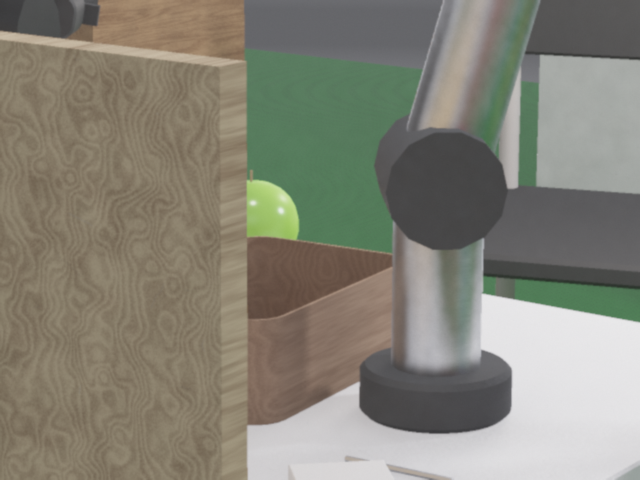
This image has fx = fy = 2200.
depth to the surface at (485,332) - 5.7 feet
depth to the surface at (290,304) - 5.7 feet
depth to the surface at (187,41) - 10.9 feet
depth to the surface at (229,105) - 3.3 feet
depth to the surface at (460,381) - 4.9 feet
